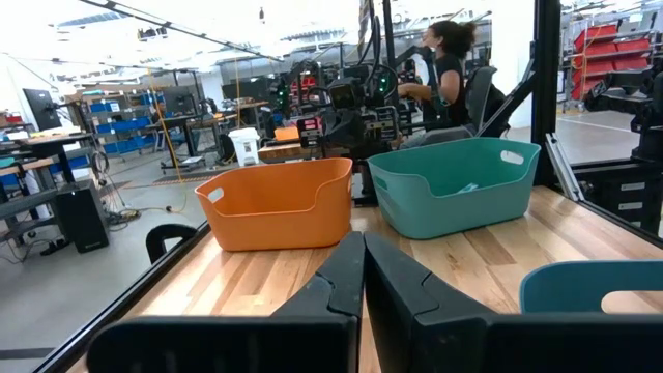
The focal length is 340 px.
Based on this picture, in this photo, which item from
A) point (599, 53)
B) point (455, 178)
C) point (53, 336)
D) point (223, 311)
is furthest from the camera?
point (599, 53)

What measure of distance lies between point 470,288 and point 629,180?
0.553m

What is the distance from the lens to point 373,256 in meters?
0.086

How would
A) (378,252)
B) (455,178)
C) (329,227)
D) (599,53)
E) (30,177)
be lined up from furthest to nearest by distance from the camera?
(599,53), (30,177), (455,178), (329,227), (378,252)

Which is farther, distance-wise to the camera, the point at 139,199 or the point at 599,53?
the point at 599,53

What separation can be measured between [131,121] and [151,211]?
2.054m

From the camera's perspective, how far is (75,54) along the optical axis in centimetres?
465.3

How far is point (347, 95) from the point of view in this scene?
59.1 cm

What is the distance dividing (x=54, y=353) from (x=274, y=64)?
5321 millimetres

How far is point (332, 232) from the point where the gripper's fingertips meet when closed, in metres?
0.468

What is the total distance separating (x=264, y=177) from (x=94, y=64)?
5530mm

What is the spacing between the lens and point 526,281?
0.226 metres

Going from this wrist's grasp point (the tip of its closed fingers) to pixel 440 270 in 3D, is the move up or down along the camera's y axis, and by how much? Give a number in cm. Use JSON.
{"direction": "down", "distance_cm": 9.5}

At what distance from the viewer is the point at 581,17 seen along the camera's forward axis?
4937 mm

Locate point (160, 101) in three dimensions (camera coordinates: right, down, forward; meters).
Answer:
(-2.709, -1.376, 5.201)

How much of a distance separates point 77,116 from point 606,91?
17.838 ft

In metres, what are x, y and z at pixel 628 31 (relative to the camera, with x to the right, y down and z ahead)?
(4.304, -2.302, 4.858)

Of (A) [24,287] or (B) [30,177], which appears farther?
(B) [30,177]

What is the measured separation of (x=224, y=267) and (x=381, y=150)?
0.391 metres

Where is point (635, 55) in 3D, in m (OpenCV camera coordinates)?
(4.440, -1.968, 4.889)

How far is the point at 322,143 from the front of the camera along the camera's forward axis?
0.620 metres

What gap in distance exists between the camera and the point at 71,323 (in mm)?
2021

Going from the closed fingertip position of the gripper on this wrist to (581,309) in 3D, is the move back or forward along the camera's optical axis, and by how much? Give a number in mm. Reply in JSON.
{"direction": "forward", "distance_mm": 131}

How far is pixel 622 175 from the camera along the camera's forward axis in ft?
2.304

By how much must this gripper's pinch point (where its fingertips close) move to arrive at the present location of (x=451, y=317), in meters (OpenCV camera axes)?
(0.009, 0.002, -0.054)

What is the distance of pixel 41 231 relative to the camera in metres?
3.510

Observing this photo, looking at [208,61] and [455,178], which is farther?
[208,61]
